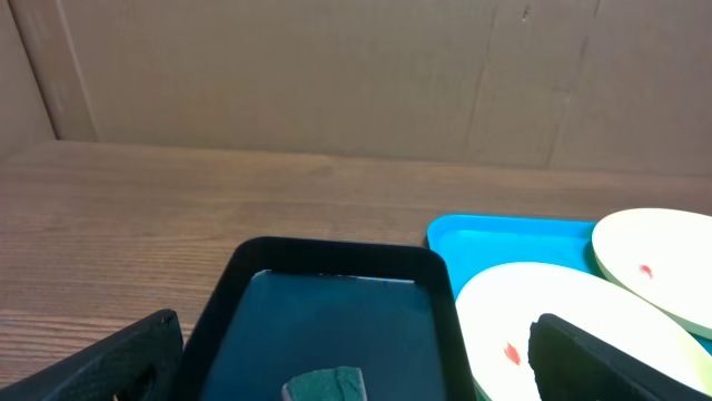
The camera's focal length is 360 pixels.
Would you need to add to the plate near (x=523, y=290)'s x-coordinate to reach the centre's x?
Answer: No.
For someone facing the lens head-on, which arm, left or right, would have to reach across their body to touch the plate near (x=523, y=290)?
Answer: Right.
